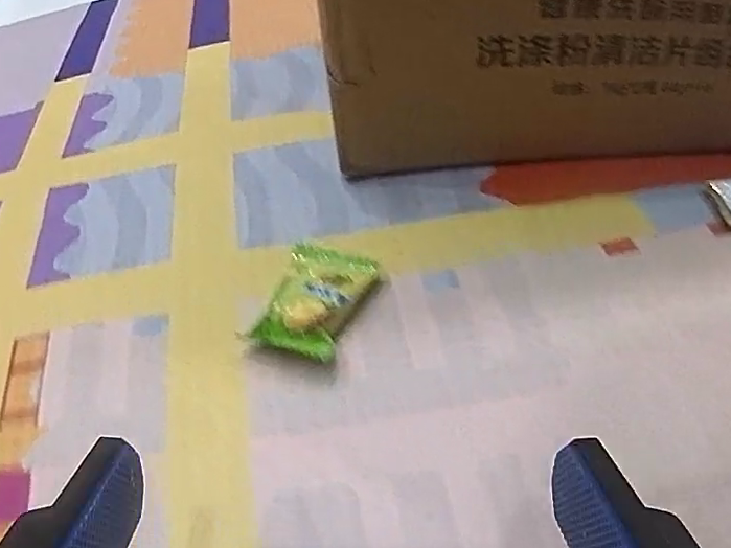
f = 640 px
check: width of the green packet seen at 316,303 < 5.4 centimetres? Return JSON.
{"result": true}

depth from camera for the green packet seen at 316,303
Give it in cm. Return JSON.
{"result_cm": 19.9}

